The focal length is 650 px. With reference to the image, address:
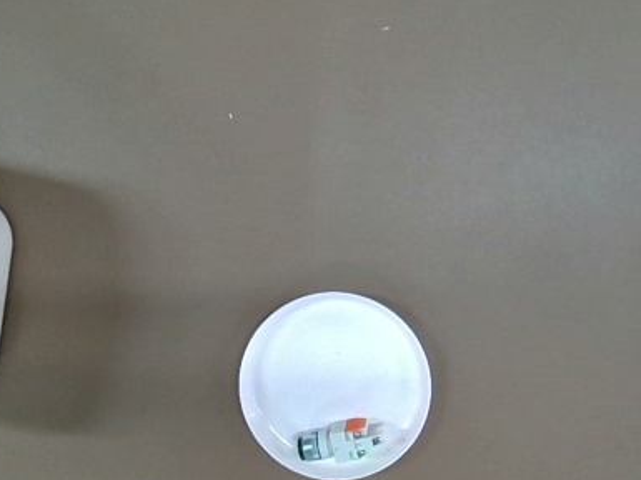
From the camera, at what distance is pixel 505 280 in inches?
23.67

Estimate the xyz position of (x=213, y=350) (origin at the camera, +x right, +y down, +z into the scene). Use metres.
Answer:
(-0.104, 0.110, 0.641)

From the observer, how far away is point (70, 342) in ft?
2.16

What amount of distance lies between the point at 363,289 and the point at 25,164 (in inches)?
13.87

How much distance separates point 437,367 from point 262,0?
38.5 centimetres

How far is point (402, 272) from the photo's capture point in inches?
24.21

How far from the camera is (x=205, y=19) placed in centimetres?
63.6

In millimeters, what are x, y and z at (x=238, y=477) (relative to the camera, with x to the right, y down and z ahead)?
(-82, 238, 640)

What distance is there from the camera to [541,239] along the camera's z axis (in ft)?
1.96

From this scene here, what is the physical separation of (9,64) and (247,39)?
0.769 ft

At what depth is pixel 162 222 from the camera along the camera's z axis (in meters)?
0.65

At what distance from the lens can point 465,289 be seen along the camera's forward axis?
60.7cm

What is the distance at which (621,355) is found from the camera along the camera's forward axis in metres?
0.59

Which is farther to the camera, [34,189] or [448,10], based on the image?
[34,189]

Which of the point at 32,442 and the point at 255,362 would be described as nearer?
the point at 255,362

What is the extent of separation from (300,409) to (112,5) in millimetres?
426

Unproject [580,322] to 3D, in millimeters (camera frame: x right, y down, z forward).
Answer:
(248, 78, 592)

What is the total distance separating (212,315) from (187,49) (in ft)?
0.84

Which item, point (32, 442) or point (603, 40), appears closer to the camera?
point (603, 40)

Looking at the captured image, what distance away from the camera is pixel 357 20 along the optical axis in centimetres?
61.6

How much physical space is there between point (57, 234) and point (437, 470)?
0.44 metres
